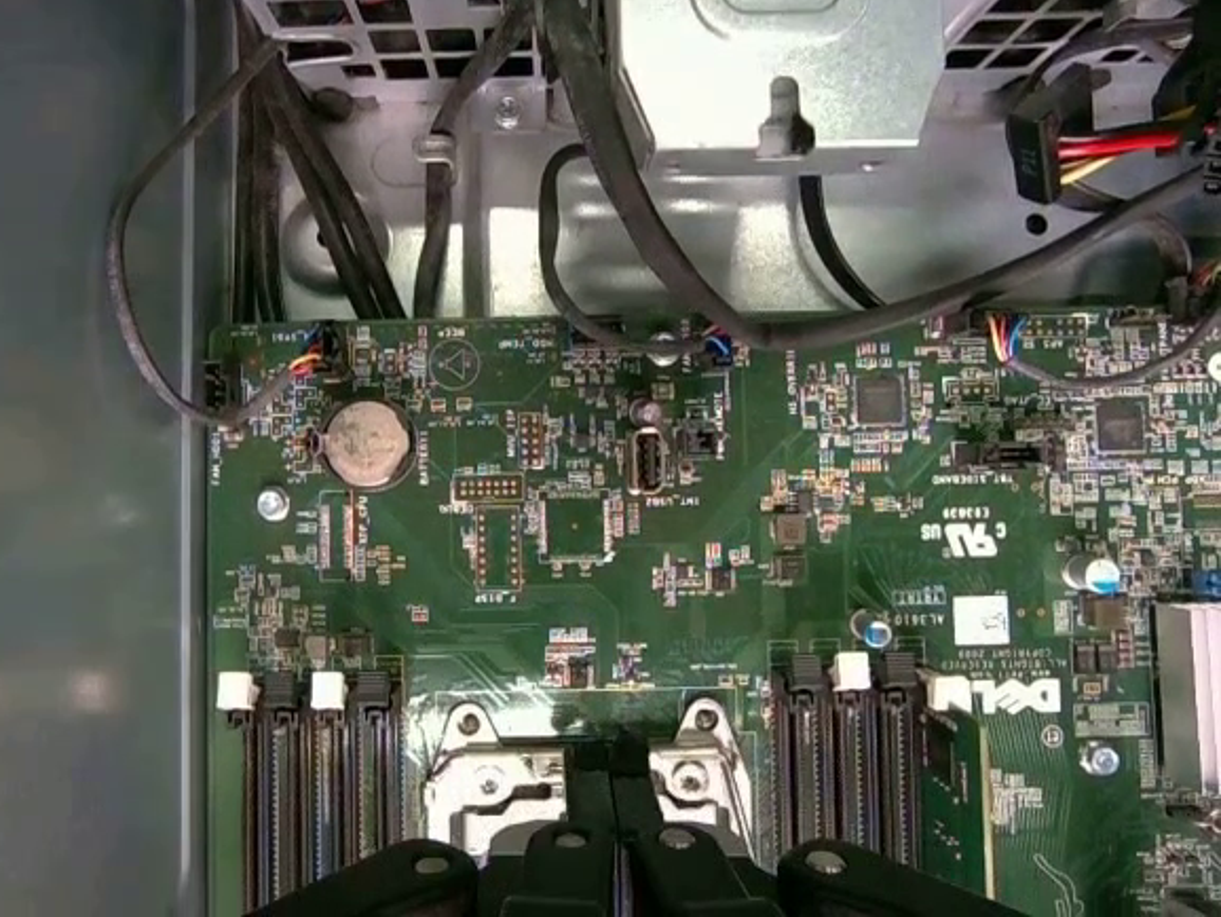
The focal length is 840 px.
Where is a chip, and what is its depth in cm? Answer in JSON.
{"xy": [1120, 419], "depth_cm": 20.0}
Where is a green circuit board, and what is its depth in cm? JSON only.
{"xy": [603, 537], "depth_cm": 20.0}
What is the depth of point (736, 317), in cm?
17.3
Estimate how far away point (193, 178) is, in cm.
19.8
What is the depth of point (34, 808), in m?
0.137
